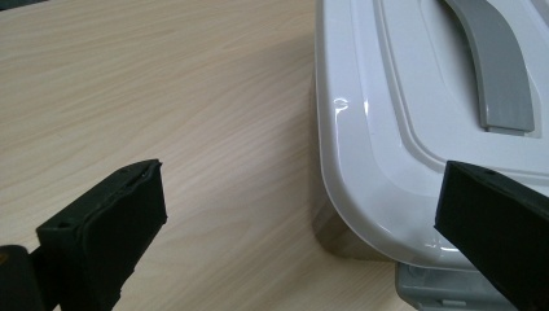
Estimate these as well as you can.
Query: Distance of pixel 456,255 from the lens, in mm?
Result: 92 millimetres.
Query: Where along the depth axis is pixel 439,77, counting from the camera, in mm?
Result: 150 millimetres.
Query: Of pixel 528,174 and pixel 473,62, is the latter farther from the camera?
Result: Yes.
Query: If you stretched a string from pixel 52,117 straight to pixel 439,77, how long would it be, in mm?
Result: 317 millimetres.
Query: Which sits closer to the camera, pixel 427,195 or pixel 499,68, in this frame?
Result: Pixel 427,195.
Query: Range to pixel 52,117, in mm?
Result: 261 millimetres.
Query: Measure the straight-line distance from pixel 473,62 to pixel 427,195. I need it in mm.
Result: 101 millimetres.
